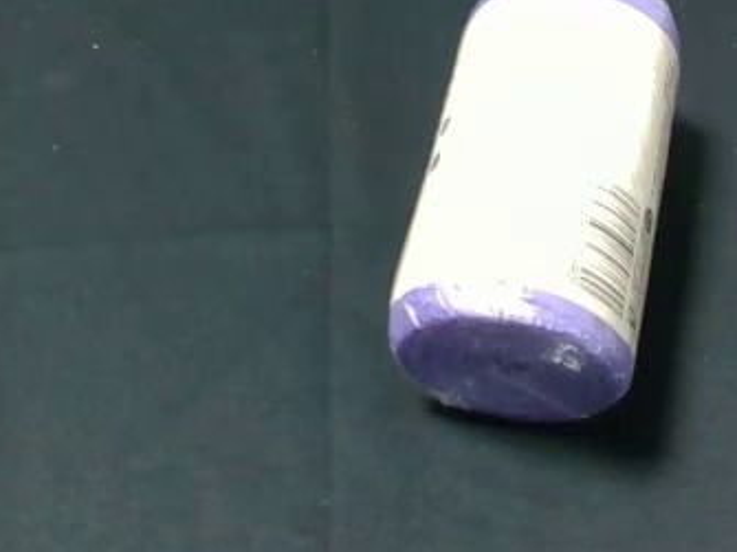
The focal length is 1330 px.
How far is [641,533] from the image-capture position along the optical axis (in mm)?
355

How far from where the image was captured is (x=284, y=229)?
0.405 metres

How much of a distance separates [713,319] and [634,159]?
2.47 inches

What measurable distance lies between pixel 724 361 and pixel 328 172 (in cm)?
13.2

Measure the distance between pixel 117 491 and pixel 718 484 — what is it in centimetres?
16.2

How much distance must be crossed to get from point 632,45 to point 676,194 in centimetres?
6.2

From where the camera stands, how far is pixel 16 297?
1.301ft

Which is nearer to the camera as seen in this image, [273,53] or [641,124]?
[641,124]

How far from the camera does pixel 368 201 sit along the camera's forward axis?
40.9cm

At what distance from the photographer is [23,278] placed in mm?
400

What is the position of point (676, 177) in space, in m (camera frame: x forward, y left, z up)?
(0.409, -0.095, 0.031)

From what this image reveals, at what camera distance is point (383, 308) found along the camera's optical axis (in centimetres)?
39.0

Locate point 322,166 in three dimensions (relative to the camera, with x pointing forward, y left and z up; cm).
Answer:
(41.6, 1.4, 3.4)

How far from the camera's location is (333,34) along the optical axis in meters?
0.441

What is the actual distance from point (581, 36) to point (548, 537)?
5.32 inches

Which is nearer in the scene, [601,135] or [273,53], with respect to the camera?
[601,135]

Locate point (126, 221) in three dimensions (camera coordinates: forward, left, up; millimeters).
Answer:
(408, 73, 17)

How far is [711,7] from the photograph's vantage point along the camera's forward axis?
0.441 metres

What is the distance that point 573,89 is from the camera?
1.159ft

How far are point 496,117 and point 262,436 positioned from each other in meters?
0.109
